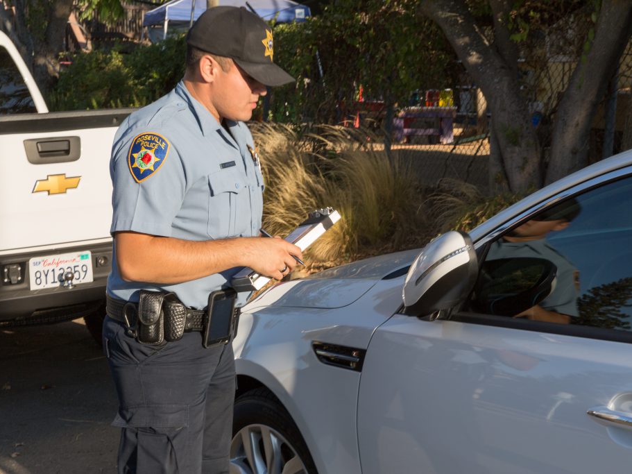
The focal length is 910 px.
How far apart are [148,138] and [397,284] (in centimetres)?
95

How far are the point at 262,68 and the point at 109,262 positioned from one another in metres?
2.82

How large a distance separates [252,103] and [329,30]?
292 inches

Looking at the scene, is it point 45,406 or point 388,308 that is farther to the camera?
point 45,406

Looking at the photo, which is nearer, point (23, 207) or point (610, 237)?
point (610, 237)

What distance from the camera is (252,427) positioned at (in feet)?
10.7

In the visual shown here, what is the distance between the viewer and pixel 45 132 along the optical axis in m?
4.93

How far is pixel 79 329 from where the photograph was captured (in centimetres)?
713

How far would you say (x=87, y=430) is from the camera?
4.95m

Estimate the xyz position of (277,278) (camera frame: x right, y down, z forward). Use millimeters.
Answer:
(-114, 125, 2721)

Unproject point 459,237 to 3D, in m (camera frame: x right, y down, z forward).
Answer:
(0.39, 0.00, 2.46)

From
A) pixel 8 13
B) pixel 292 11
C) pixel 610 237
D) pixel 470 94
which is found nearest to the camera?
pixel 610 237

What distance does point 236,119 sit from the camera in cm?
274

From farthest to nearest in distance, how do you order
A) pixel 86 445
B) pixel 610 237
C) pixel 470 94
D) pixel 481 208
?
1. pixel 470 94
2. pixel 481 208
3. pixel 86 445
4. pixel 610 237

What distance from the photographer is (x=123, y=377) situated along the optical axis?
2650 mm

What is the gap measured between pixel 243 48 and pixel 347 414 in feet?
3.71

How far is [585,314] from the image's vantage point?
2368 millimetres

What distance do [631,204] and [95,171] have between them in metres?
3.44

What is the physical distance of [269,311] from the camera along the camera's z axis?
3284 millimetres

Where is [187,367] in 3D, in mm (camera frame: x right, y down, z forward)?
(-380, 386, 2691)

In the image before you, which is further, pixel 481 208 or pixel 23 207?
pixel 481 208

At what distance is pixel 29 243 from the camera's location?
4924 mm

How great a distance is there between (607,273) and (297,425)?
1129 mm
